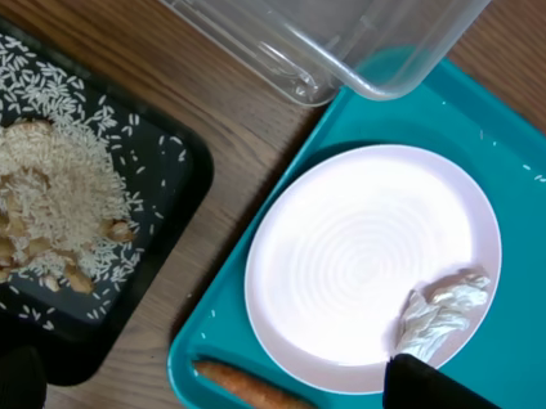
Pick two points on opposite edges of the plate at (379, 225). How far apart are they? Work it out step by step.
Actual size: about 18.8 cm
Edges: (250, 318), (495, 217)
Size in the image = sqrt((495 - 250)^2 + (318 - 217)^2) = 265 px
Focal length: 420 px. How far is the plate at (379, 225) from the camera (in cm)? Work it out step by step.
Depth = focal length * actual size / size in the image = 420 * 18.8 / 265 = 29.8 cm
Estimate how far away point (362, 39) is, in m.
0.27
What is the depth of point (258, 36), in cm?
26.4
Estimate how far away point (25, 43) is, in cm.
25.2
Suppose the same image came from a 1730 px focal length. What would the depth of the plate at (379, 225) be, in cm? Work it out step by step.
Depth = focal length * actual size / size in the image = 1730 * 18.8 / 265 = 122.7 cm
